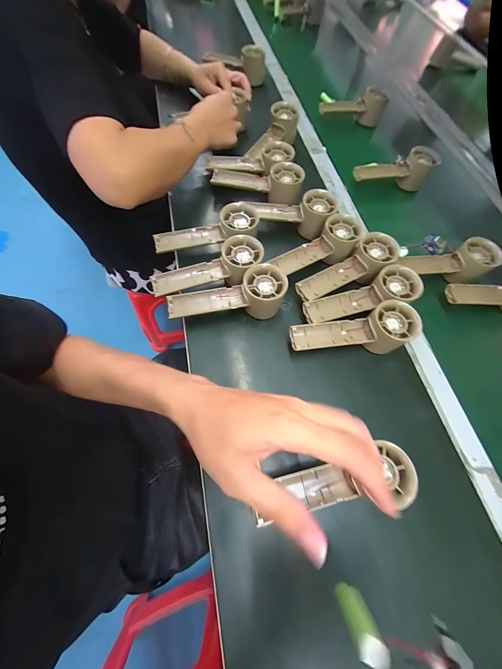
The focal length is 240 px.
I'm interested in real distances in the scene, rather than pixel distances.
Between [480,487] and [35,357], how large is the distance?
19.91 inches

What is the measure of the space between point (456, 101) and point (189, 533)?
1540 mm

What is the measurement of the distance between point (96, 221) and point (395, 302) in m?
0.608

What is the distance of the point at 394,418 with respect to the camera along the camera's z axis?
31.2cm

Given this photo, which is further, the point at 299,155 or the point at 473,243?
the point at 299,155

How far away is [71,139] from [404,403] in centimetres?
52.5

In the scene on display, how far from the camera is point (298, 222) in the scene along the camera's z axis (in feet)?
1.329

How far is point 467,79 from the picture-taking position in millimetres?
823

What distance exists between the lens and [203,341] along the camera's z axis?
0.345m

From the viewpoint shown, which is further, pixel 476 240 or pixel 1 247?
pixel 1 247

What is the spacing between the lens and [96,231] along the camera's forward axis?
0.560m

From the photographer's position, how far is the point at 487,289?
36.6 cm

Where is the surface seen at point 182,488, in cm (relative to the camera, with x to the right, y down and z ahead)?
(-11.5, 26.0, 40.5)

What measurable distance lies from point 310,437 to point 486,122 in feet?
4.872

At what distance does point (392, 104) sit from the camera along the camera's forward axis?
1190 millimetres

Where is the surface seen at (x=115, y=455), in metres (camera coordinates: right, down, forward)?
(-0.199, 0.178, 0.354)

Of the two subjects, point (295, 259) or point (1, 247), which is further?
point (1, 247)

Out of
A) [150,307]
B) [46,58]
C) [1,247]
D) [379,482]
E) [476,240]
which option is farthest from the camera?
[1,247]

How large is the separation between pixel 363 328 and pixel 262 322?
5.32 inches

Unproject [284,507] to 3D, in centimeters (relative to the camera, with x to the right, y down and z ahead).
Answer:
(1.9, 10.1, 14.1)

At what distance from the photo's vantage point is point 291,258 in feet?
1.210

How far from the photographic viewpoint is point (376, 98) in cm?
52.7

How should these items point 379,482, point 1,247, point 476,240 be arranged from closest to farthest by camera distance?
point 379,482 < point 476,240 < point 1,247
